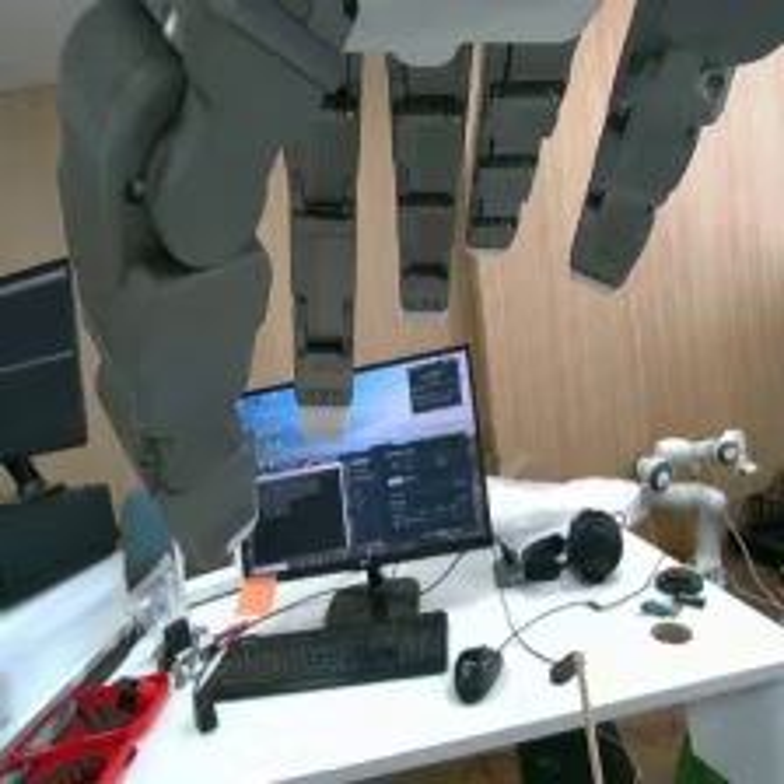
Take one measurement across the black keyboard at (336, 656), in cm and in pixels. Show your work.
Real size ≈ 42.8 cm
Endpoints: (216, 672), (445, 642)
Size in pixels = √((445 - 216)² + (672 - 642)²) = 231 px
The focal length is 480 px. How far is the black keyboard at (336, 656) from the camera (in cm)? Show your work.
Distance = focal length × real size / size in pixels = 480 × 42.8 / 231 = 88.9 cm
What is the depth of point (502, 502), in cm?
109.7
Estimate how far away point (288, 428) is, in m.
1.068
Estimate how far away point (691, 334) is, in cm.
272.9
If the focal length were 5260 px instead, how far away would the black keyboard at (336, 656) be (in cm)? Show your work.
Distance = focal length × real size / size in pixels = 5260 × 42.8 / 231 = 974.6 cm
